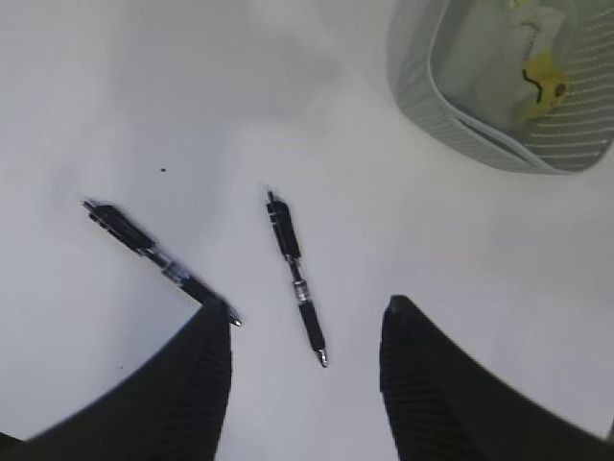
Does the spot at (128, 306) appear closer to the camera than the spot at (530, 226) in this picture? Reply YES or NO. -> YES.
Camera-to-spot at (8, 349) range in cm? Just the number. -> 33.7
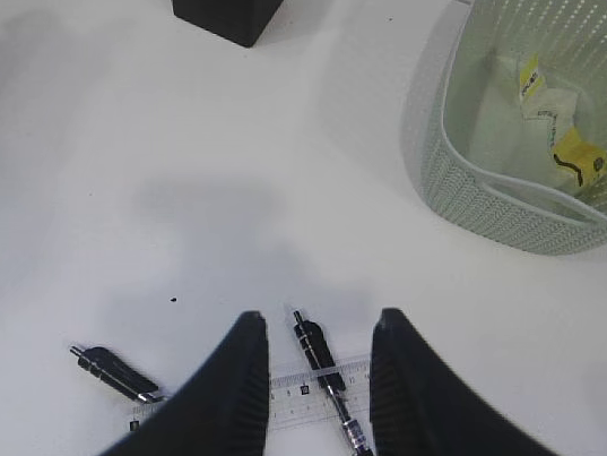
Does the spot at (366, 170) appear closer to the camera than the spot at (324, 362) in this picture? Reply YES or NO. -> NO.
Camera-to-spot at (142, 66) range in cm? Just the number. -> 44.6
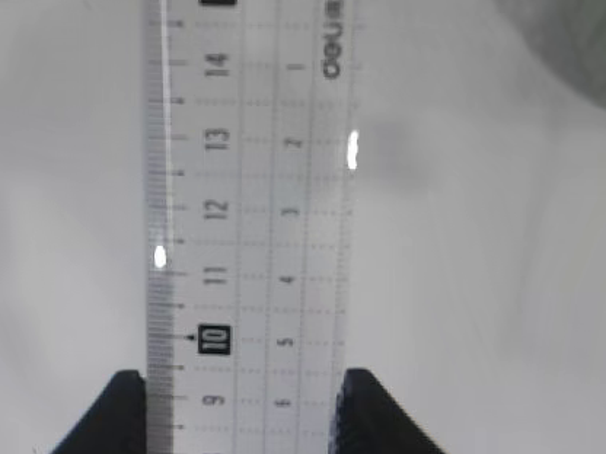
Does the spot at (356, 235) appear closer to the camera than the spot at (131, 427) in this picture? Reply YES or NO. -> NO.
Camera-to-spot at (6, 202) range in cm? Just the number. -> 27.3
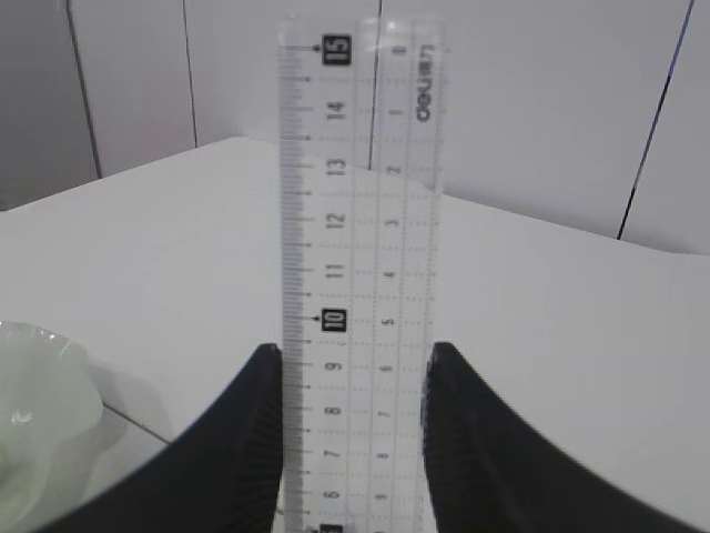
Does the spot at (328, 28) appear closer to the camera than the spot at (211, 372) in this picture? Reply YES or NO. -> YES.
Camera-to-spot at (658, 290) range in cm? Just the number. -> 63.0
